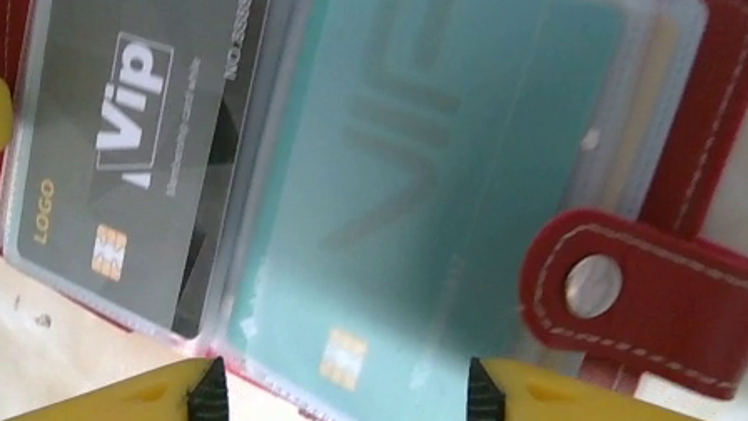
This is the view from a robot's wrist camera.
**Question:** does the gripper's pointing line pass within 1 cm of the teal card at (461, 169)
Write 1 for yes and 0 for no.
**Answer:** 0

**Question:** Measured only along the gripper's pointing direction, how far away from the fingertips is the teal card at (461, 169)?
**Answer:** The teal card at (461, 169): 32 mm.

